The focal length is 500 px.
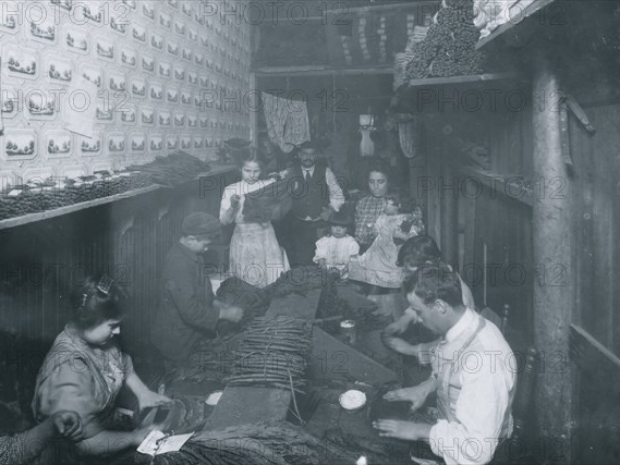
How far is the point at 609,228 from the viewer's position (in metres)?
3.30

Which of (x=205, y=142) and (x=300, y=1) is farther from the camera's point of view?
(x=300, y=1)

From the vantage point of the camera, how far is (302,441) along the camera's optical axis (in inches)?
115

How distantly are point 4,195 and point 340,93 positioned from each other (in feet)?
32.3

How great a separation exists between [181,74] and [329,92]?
17.8 feet

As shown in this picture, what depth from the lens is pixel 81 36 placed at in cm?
448

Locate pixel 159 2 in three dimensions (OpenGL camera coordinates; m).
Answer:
(-1.97, 3.01, -6.47)

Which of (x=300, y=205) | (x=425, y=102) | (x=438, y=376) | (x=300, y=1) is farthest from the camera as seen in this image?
(x=300, y=1)

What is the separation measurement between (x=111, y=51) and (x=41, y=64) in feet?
4.38

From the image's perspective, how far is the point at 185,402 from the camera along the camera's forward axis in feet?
12.9

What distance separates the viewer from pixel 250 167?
7.13m

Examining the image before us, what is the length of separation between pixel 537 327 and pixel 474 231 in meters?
3.15

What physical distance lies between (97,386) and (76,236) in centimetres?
132

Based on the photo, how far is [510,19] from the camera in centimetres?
355

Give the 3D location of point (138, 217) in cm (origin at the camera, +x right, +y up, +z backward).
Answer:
(-189, 17, -546)

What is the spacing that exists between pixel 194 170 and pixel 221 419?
4233 mm

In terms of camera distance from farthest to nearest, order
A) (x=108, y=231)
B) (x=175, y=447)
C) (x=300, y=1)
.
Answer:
(x=300, y=1) → (x=108, y=231) → (x=175, y=447)

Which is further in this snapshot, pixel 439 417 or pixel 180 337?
pixel 180 337

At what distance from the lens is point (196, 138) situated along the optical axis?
8087mm

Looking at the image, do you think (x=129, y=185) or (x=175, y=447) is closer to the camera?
(x=175, y=447)

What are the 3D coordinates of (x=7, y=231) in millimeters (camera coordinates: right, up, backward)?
(-1920, 7, -3124)

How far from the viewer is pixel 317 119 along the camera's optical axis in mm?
12267

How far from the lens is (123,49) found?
540 cm
